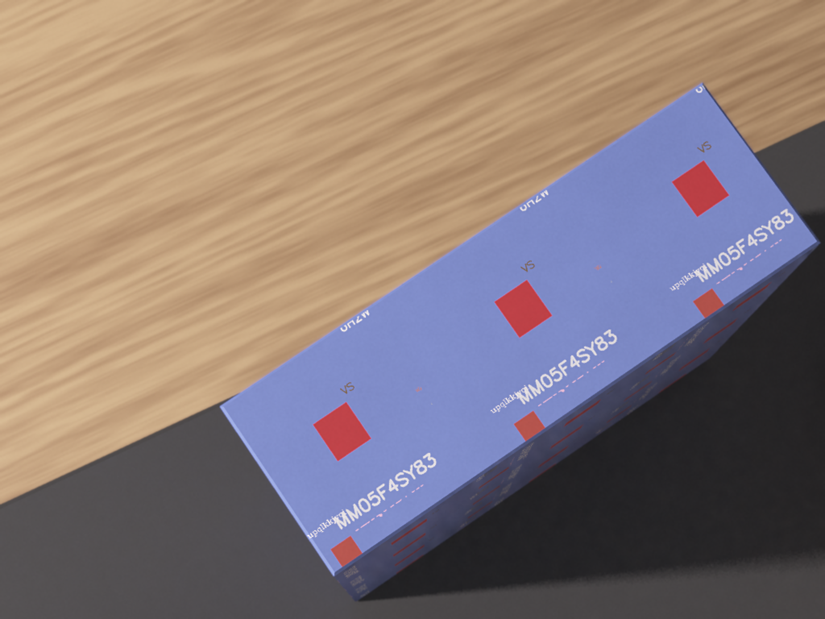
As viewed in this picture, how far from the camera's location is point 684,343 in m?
0.561

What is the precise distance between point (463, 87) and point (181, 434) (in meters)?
0.936

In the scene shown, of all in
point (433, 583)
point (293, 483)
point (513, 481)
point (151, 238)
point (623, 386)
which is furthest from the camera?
point (151, 238)

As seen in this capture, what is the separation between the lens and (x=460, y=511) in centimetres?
61.5

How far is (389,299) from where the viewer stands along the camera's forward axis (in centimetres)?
53.2

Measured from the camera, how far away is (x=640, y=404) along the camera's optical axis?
2.356ft

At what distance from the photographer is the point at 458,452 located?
525 millimetres

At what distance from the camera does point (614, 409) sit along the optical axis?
639 millimetres

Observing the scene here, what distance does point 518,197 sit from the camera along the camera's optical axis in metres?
1.614

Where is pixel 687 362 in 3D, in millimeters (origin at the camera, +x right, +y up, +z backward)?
(91, -17, -662)

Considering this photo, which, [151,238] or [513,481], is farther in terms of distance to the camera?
[151,238]

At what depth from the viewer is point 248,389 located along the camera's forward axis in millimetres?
528

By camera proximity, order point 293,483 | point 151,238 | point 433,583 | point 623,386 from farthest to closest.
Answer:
point 151,238 > point 433,583 > point 623,386 > point 293,483

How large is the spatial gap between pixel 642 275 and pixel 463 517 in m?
0.157

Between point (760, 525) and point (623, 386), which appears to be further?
point (760, 525)

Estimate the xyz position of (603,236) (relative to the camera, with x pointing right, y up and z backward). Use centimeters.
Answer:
(5.1, 1.9, -53.5)

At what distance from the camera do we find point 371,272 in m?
1.603

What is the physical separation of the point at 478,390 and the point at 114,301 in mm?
1101

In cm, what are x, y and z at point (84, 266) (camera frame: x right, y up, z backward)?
(-26.3, 3.5, -160.4)

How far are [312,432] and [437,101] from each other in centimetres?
112.1

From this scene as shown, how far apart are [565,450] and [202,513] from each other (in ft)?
0.452

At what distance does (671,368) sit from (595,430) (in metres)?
0.062
